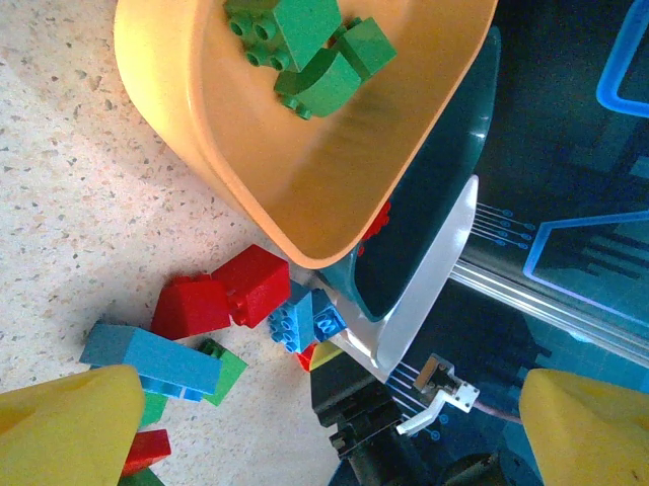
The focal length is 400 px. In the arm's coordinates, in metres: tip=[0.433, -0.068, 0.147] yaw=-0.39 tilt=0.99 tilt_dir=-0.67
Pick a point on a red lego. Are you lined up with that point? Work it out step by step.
Red lego: pixel (193, 308)
Spot straight below the gripper: (45, 204)
Gap right in the image ≈ 0.033 m
Gap up in the image ≈ -0.080 m
Image right, in the arm's axes = (cos(yaw), sin(yaw)) = (cos(-0.39), sin(-0.39)) = (0.925, -0.380)
Image up, in the arm's axes = (-sin(yaw), cos(yaw)) = (0.380, 0.925)
Move = gap right × image right + gap up × image up = 0.033 × (0.925, -0.380) + (-0.080) × (0.380, 0.925) = (0.000, -0.087) m
Target = tip + move = (0.433, -0.068) + (0.000, -0.087) = (0.433, -0.155) m
Distance to move = √(0.000² + (-0.087)²) = 0.087 m
Lined up (within 0.02 m)? 0.087 ≥ 0.02, so no
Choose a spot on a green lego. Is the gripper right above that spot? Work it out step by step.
Green lego: pixel (318, 90)
Spot straight below the gripper: (45, 204)
Gap right in the image ≈ 0.134 m
Gap up in the image ≈ 0.012 m
Image right, in the arm's axes = (cos(yaw), sin(yaw)) = (cos(-0.39), sin(-0.39)) = (0.925, -0.380)
Image up, in the arm's axes = (-sin(yaw), cos(yaw)) = (0.380, 0.925)
Move = gap right × image right + gap up × image up = 0.134 × (0.925, -0.380) + 0.012 × (0.380, 0.925) = (0.129, -0.040) m
Target = tip + move = (0.433, -0.068) + (0.129, -0.040) = (0.562, -0.108) m
Distance to move = √(0.129² + (-0.040)²) = 0.135 m
Lined up (within 0.02 m)? 0.135 ≥ 0.02, so no
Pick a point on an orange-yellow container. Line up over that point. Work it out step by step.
Orange-yellow container: pixel (314, 179)
Spot straight below the gripper: (45, 204)
Gap right in the image ≈ 0.137 m
Gap up in the image ≈ -0.049 m, ignoring height (the point only appears above the landing spot because of the viewpoint)
Image right, in the arm's axes = (cos(yaw), sin(yaw)) = (cos(-0.39), sin(-0.39)) = (0.925, -0.380)
Image up, in the arm's axes = (-sin(yaw), cos(yaw)) = (0.380, 0.925)
Move = gap right × image right + gap up × image up = 0.137 × (0.925, -0.380) + (-0.049) × (0.380, 0.925) = (0.108, -0.097) m
Target = tip + move = (0.433, -0.068) + (0.108, -0.097) = (0.541, -0.165) m
Distance to move = √(0.108² + (-0.097)²) = 0.145 m
Lined up before the move (within 0.02 m)? 0.145 ≥ 0.02, so no
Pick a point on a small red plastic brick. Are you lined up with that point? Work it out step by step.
Small red plastic brick: pixel (256, 280)
Spot straight below the gripper: (45, 204)
Gap right in the image ≈ 0.074 m
Gap up in the image ≈ -0.088 m
Image right, in the arm's axes = (cos(yaw), sin(yaw)) = (cos(-0.39), sin(-0.39)) = (0.925, -0.380)
Image up, in the arm's axes = (-sin(yaw), cos(yaw)) = (0.380, 0.925)
Move = gap right × image right + gap up × image up = 0.074 × (0.925, -0.380) + (-0.088) × (0.380, 0.925) = (0.035, -0.110) m
Target = tip + move = (0.433, -0.068) + (0.035, -0.110) = (0.468, -0.178) m
Distance to move = √(0.035² + (-0.110)²) = 0.115 m
Lined up (within 0.02 m)? 0.115 ≥ 0.02, so no
